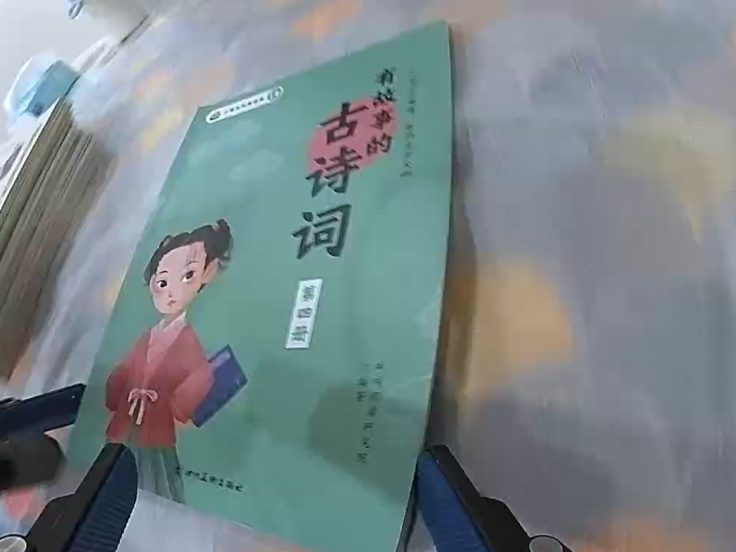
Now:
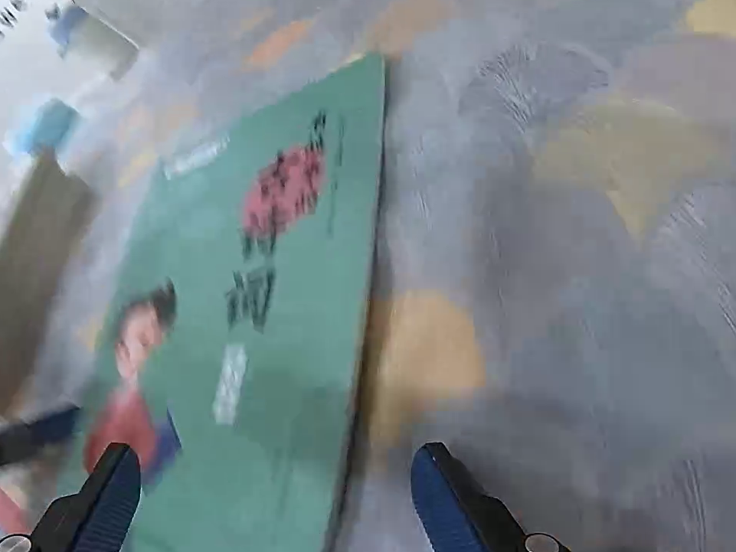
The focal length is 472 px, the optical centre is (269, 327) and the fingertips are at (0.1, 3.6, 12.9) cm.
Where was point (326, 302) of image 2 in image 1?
[406, 239]
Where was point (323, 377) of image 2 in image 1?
[406, 316]
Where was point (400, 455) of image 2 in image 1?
[489, 402]
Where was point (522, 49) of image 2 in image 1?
[585, 53]
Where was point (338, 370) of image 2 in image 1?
[421, 310]
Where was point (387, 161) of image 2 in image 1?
[461, 130]
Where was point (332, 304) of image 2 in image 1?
[413, 241]
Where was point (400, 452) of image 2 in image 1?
[489, 399]
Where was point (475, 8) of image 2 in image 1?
[536, 8]
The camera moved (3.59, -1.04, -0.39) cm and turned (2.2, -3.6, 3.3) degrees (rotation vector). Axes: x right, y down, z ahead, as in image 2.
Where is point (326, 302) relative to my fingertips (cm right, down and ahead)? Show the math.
Same point in image 1: (406, 239)
Lens distortion: small
Without the rotation = (406, 239) rotated by (-2.2, 3.6, -3.3) degrees = (433, 247)
Shift in x = 433 − 326 = 107 px
Pixels from centre = 433 − 269 = 164 px
Depth = (focal length × move right − pixels from centre × move ahead) / shift = (472 × 3.59 − 164 × (-0.39)) / 107 = (1694.48 − (-63.96)) / 107 = 1758.44 / 107 = 16.4 cm
Right of the camera = (x − centre x) × depth / focal length = (326 − 269) × 16.4 / 472 = 2.0 cm
Down from the camera = (y − centre y) × depth / focal length = (302 − 327) × 16.4 / 472 = -0.9 cm
Offset = (right, down, depth) − fingertips = (2.0, -0.9, 16.4) − (0.1, 3.6, 12.9) = (1.9, -4.5, 3.5) cm
Between the fingers? no
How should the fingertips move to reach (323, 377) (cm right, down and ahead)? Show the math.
Same point in image 1: (406, 316)
Lens distortion: small
Without the rotation = (406, 316) rotated by (-2.2, 3.6, -3.3) degrees = (438, 325)
Shift in x = 438 − 323 = 115 px
Pixels from centre = 438 − 269 = 169 px
Depth = (focal length × move right − pixels from centre × move ahead) / shift = (472 × 3.59 − 169 × (-0.39)) / 115 = (1694.48 − (-65.91)) / 115 = 1760.39 / 115 = 15.3 cm
Right of the camera = (x − centre x) × depth / focal length = (323 − 269) × 15.3 / 472 = 1.8 cm
Down from the camera = (y − centre y) × depth / focal length = (377 − 327) × 15.3 / 472 = 1.6 cm
Offset = (right, down, depth) − fingertips = (1.8, 1.6, 15.3) − (0.1, 3.6, 12.9) = (1.7, -2.0, 2.4) cm
Between the fingers? no
